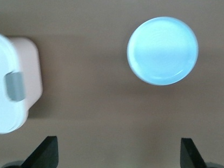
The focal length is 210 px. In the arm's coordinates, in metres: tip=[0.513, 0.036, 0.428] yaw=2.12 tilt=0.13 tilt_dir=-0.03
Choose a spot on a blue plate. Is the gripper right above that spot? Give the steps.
Blue plate: pixel (162, 50)
Where the gripper would land: (140, 54)
Gap right in the image ≈ 0.061 m
Gap up in the image ≈ 0.010 m
Image right, in the arm's axes = (cos(yaw), sin(yaw)) = (cos(2.12), sin(2.12)) = (-0.522, 0.853)
Image up, in the arm's axes = (-sin(yaw), cos(yaw)) = (-0.853, -0.522)
Move = gap right · image right + gap up · image up = 0.061 · (-0.522, 0.853) + 0.010 · (-0.853, -0.522) = (-0.040, 0.047) m
New position = tip + move = (0.513, 0.036) + (-0.040, 0.047) = (0.473, 0.083) m
Distance to move = √((-0.040)² + 0.047²) = 0.062 m
Lined up (within 0.02 m)? 0.062 ≥ 0.02, so no
